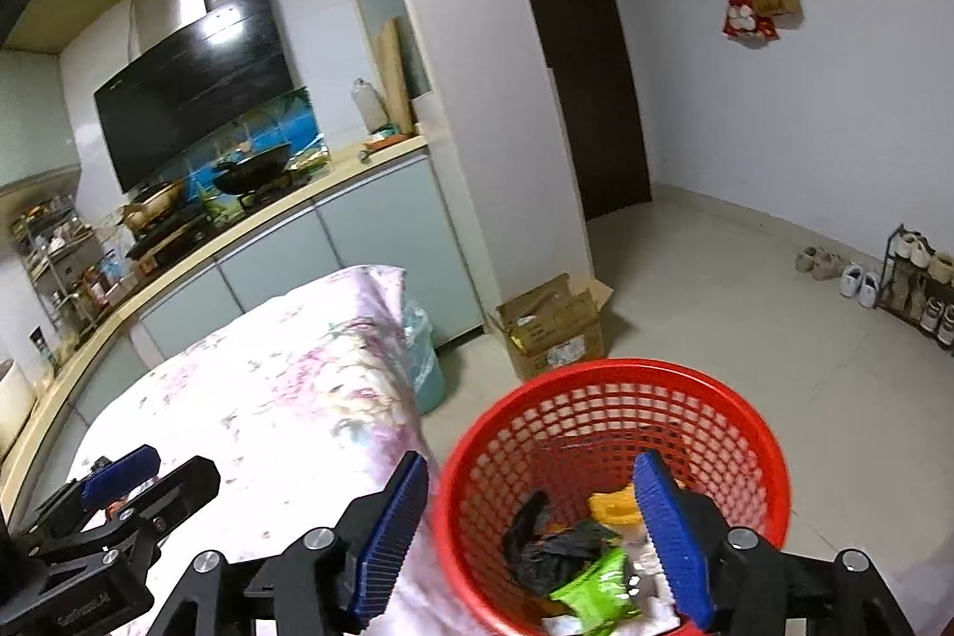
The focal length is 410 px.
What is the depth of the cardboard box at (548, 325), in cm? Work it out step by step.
Actual span ≈ 29.5 cm
Edge pixels: (502, 339), (601, 310)
Apparent span = √((601 − 502)² + (339 − 310)²) = 103 px
Distance from the camera = focal length × actual span / apparent span = 410 × 29.5 / 103 = 117.4 cm
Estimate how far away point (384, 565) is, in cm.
7.7
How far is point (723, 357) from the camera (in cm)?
117.9
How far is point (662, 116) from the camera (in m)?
1.913
